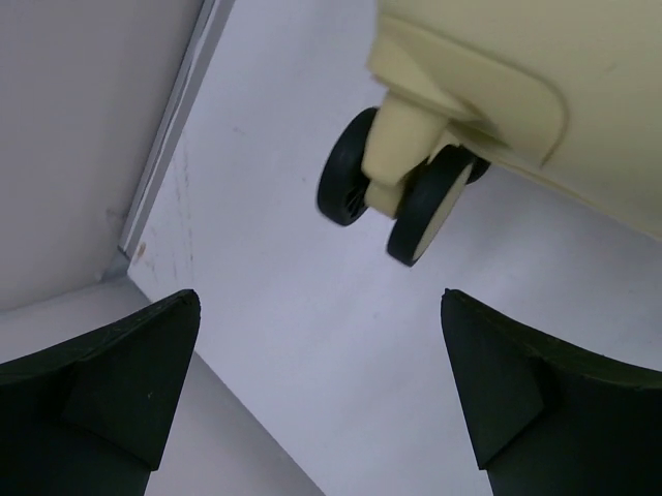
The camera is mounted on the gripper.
Can you tell how far the metal strip at (171,124) is from the camera? (in mm) A rough figure will do. Leave out the unit. Answer: 479
What depth would a depth sensor at the camera report for the point at (67,268)? (in mm) A rough figure will do. Leave out the unit. Answer: 560
What's the distance from my viewpoint to the point at (391,464)? (in mm) A rough figure will do. Leave out the unit. Answer: 441
So which is further, the point at (533,430) or the point at (155,177)? Answer: point at (155,177)
In terms of depth, which comes first from the camera: the point at (138,303) or the point at (298,265)? Answer: point at (298,265)
How much distance separates the camera from the point at (602,340)? (in mm) A rough figure will do. Leave out the unit. Answer: 309
Estimate the true distance between the point at (138,303) and the metal strip at (171,124). (in mm) A rough figure will do. Leave out the unit. Answer: 303
